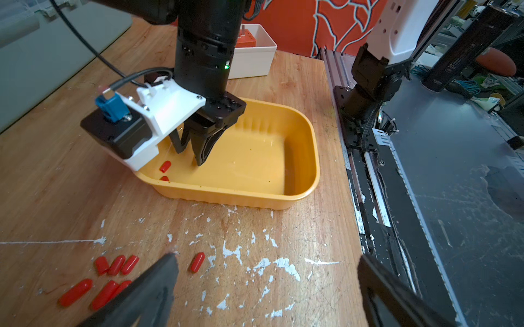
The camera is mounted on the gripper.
Q1. What is the two-direction offset between the gripper axis and the storage box at column 252, row 61? Give it in cm. Digits only. Positive means left and up.
A1. (+2.9, +8.2)

Q2. How far would my fingertips travel in a straight line to get to the tray at column 261, row 168? Give it in cm. Digits only.
A2. 22.3

Q3. Give the along-axis distance from the fingertip plane to the storage box at column 252, row 61. Give it in cm. Digits only.
A3. 41.6

